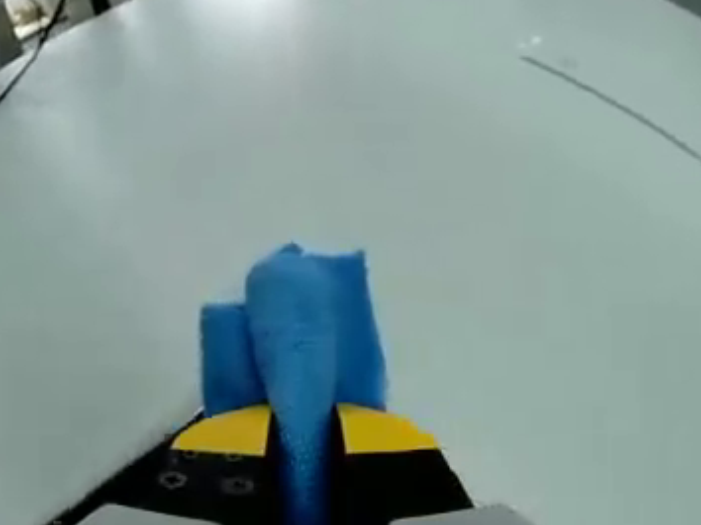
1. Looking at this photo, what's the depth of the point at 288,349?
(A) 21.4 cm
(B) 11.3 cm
B
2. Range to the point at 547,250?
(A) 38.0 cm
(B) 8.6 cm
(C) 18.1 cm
C
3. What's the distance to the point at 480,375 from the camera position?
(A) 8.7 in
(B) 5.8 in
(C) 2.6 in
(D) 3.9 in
B
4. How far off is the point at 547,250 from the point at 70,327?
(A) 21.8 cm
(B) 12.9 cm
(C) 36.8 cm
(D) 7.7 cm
A
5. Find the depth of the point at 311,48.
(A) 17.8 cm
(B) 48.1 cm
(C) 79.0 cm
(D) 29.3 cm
D
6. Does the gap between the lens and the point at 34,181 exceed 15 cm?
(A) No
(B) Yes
B
